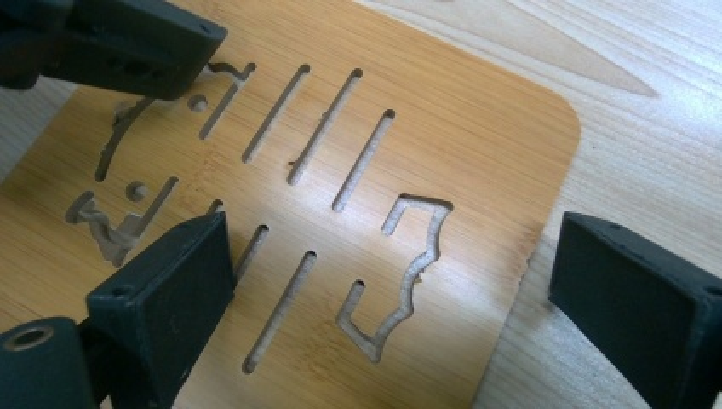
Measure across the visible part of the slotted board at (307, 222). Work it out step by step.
Actual size ≈ 14.3 cm
Edge pixels: (57, 116), (508, 307)
Size in pixels = sqrt((508 - 57)^2 + (307 - 116)^2) = 490 px
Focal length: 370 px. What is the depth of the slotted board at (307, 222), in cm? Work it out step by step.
Depth = focal length * actual size / size in pixels = 370 * 14.3 / 490 = 10.8 cm
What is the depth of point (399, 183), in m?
0.106
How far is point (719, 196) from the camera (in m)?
0.108
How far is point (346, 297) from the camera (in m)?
0.099
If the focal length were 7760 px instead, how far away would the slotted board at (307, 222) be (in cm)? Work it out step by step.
Depth = focal length * actual size / size in pixels = 7760 * 14.3 / 490 = 226.5 cm
